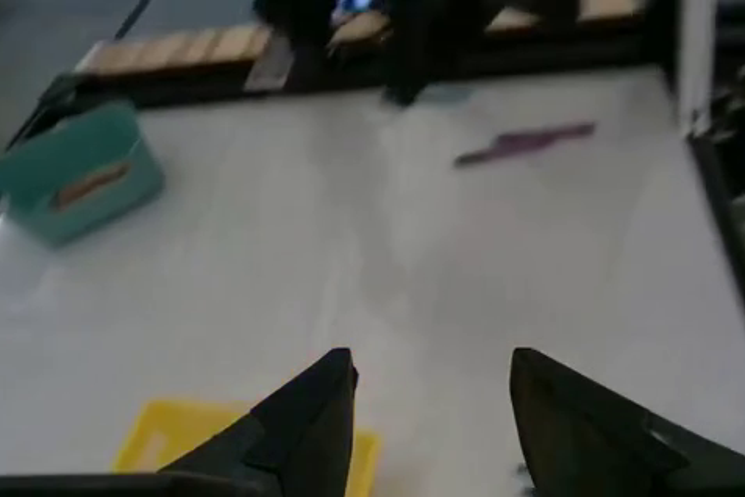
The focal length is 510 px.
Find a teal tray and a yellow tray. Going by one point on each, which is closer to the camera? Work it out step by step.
Teal tray: pixel (74, 169), depth ≈ 53.3 cm
Yellow tray: pixel (178, 438), depth ≈ 33.2 cm
Comparison: 33.2 < 53.3
Answer: yellow tray
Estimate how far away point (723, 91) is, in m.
0.526
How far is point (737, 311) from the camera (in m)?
0.354
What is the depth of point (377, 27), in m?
0.557
